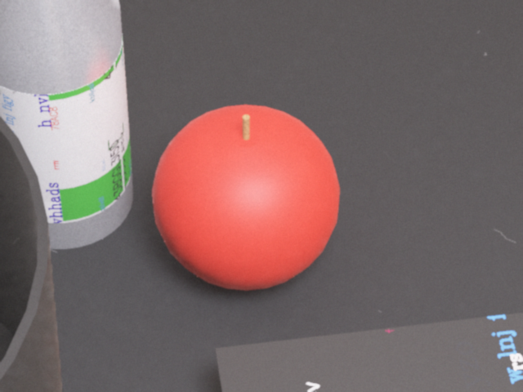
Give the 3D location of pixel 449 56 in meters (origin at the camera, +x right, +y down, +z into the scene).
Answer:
(0.078, -0.058, 0.735)

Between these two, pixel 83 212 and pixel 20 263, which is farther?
pixel 83 212

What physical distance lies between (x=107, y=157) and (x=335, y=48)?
139 millimetres

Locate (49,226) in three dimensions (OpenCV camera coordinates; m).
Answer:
(-0.078, 0.011, 0.655)

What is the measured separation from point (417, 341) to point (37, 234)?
150mm

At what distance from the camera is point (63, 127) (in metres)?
0.616

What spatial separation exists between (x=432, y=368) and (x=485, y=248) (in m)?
0.085

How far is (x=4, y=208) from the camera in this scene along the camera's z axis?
1.891 feet

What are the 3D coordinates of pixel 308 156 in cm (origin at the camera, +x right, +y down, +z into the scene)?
(1.6, -1.4, 62.0)

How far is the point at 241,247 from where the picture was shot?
0.612 metres

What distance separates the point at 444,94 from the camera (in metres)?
0.720

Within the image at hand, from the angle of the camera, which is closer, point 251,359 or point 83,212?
point 251,359

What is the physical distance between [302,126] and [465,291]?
8.7 centimetres

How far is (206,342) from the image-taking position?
0.635 m

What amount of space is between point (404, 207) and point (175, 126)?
0.099 m

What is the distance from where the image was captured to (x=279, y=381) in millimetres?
591

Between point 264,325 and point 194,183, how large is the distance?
63 millimetres

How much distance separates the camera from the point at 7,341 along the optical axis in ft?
2.067

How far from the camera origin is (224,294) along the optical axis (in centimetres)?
65.0

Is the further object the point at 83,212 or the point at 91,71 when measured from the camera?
the point at 83,212

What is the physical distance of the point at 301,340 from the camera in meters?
0.602
